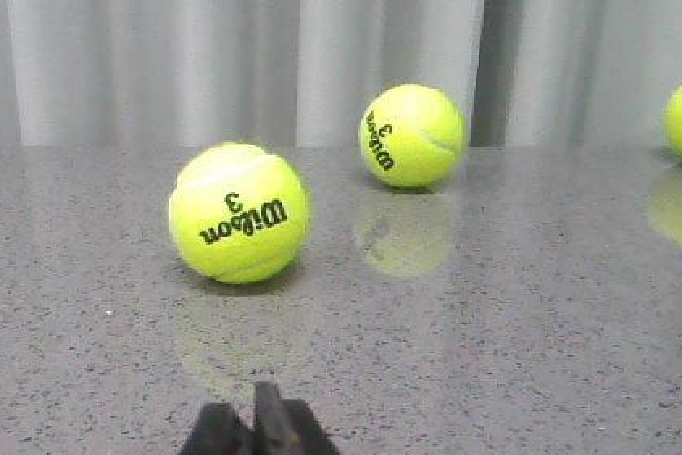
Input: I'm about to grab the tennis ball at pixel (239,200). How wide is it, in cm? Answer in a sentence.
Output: Side to side, the width of the tennis ball at pixel (239,200) is about 6.3 centimeters.
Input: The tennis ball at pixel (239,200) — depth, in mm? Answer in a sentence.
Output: From the lens, the tennis ball at pixel (239,200) is about 348 millimeters away.
